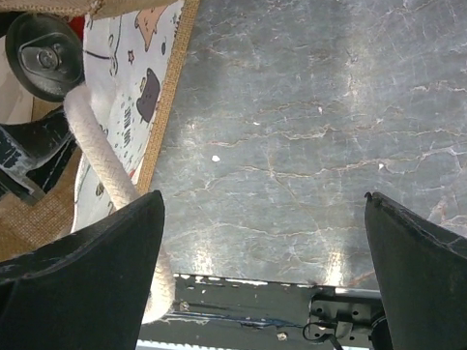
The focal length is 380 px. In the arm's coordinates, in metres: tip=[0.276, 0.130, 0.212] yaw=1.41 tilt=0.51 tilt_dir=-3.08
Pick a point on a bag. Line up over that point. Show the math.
Bag: at (139, 59)
Where the gripper would land: (292, 96)
Gap right in the image ≈ -0.096 m
Gap up in the image ≈ 0.041 m
Image right, in the arm's axes = (cos(yaw), sin(yaw)) = (cos(1.41), sin(1.41)) = (0.160, 0.987)
Image up, in the arm's axes = (-sin(yaw), cos(yaw)) = (-0.987, 0.160)
Move = gap right × image right + gap up × image up = -0.096 × (0.160, 0.987) + 0.041 × (-0.987, 0.160) = (-0.056, -0.088) m
Goal = tip + move = (0.276, 0.130) + (-0.056, -0.088) = (0.220, 0.042) m
Distance to move = √((-0.056)² + (-0.088)²) = 0.104 m
Lined up before the move (within 0.02 m)? 0.104 ≥ 0.02, so no
